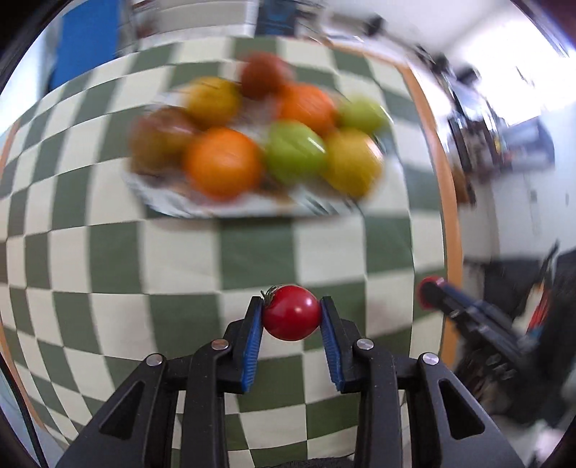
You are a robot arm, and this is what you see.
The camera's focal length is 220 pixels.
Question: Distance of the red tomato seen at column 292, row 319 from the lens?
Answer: It's 10.7 cm away.

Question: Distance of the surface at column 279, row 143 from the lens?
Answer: It's 17.2 cm away.

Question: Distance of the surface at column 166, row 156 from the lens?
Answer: It's 15.3 cm away.

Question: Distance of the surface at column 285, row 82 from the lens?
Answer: It's 17.5 cm away.

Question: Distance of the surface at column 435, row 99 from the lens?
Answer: It's 142.9 cm away.

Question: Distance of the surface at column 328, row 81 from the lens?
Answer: It's 26.0 cm away.

